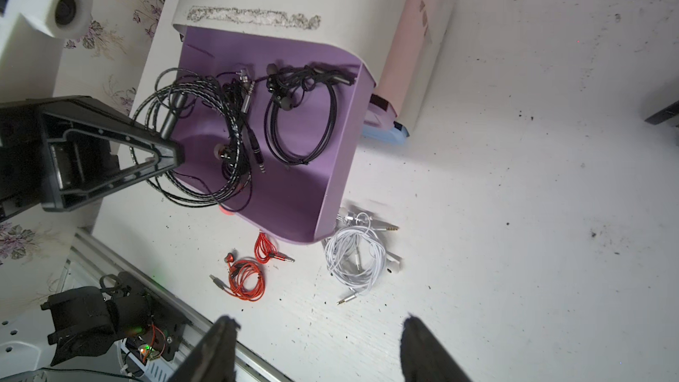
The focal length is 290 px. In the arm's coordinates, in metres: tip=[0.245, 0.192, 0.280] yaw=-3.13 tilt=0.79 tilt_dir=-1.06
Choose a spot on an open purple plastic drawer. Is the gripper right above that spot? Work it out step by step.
Open purple plastic drawer: at (338, 163)
Where the gripper would land: (415, 263)
Error right in the image ≈ -0.026 m
Error up in the image ≈ 0.076 m
Image right, in the arm's axes = (cos(yaw), sin(yaw)) = (cos(-3.13), sin(-3.13)) = (-1.000, -0.012)
Image up, in the arm's axes = (-sin(yaw), cos(yaw)) = (0.012, -1.000)
Move = error right * image right + error up * image up = -0.026 * (-1.000, -0.012) + 0.076 * (0.012, -1.000) = (0.027, -0.076) m
New position = tip + move = (0.245, 0.192) + (0.027, -0.076) = (0.272, 0.116) m
Distance to move = sqrt(0.027^2 + (-0.076)^2) = 0.081 m
Lined up (within 0.02 m)? 0.081 >= 0.02, so no
